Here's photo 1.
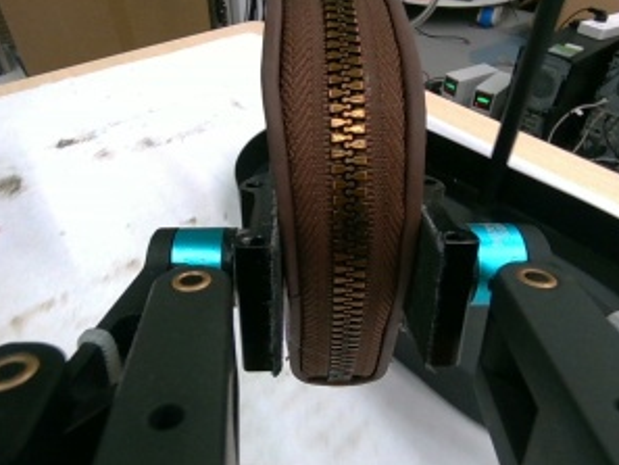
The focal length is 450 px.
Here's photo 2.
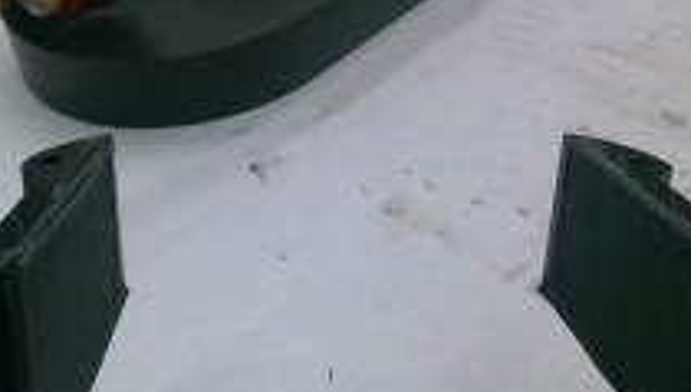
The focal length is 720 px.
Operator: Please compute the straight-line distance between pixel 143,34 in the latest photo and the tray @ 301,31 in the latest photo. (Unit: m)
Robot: ~0.094m
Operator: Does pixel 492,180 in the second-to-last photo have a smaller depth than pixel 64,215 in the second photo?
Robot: no
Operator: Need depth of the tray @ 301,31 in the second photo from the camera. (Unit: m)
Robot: ~0.270m
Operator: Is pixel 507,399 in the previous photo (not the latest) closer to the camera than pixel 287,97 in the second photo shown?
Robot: yes
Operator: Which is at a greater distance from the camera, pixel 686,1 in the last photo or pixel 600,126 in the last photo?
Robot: pixel 686,1 in the last photo
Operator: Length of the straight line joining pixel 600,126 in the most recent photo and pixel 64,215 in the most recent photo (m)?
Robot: ~0.215m
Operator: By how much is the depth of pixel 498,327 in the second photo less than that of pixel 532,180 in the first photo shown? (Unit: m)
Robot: 0.098m
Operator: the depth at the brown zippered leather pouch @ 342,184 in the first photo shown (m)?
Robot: ~0.086m
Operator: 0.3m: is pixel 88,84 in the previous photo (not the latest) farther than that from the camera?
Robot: yes
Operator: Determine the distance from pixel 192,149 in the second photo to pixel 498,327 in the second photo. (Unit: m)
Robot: ~0.126m
